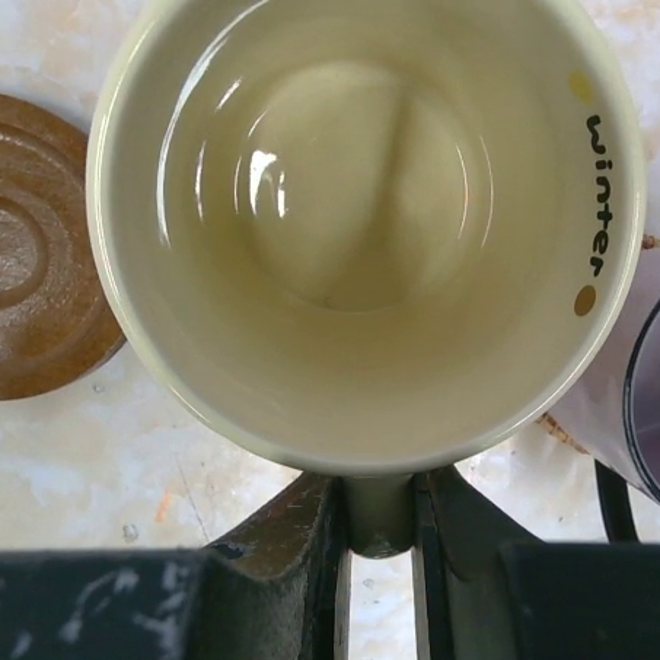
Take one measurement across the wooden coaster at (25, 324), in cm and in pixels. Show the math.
True span ≈ 10.3 cm
Opposite edges: (29, 105), (29, 395)
Span in the image = 395 - 105 = 290 px
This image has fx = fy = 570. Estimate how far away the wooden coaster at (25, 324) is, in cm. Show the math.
Distance from the camera = focal length × true span / span in the image = 570 × 10.3 / 290 = 20.2 cm
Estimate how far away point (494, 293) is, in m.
0.12
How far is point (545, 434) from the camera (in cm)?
25.7
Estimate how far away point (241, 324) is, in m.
0.12
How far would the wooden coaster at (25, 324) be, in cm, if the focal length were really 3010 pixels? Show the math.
Distance from the camera = focal length × true span / span in the image = 3010 × 10.3 / 290 = 106.9 cm
